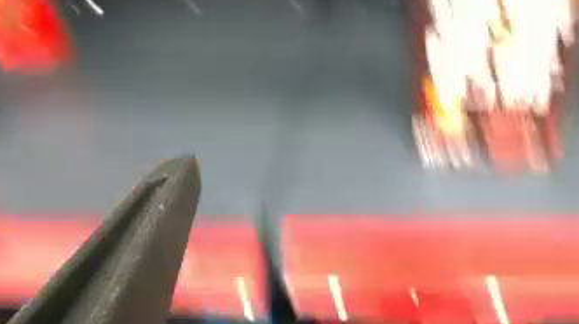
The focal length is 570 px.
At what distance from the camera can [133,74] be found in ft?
1.315

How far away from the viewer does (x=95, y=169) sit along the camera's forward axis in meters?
0.338

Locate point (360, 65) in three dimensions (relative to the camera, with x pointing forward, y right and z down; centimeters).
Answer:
(38.5, 4.8, -6.5)

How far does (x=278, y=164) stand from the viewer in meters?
0.325

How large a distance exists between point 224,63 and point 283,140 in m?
0.097

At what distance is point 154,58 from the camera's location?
1.364 feet

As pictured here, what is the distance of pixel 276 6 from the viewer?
1.519ft

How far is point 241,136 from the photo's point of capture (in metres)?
0.337

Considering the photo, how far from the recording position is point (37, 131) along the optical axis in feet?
1.199

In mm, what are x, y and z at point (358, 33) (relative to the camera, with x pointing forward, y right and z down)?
(416, 50, -92)

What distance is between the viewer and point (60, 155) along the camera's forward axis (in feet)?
1.151

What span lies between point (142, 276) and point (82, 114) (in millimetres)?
295

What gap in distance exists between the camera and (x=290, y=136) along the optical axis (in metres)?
0.334

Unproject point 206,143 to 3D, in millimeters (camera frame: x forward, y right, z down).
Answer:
(336, -46, -10)
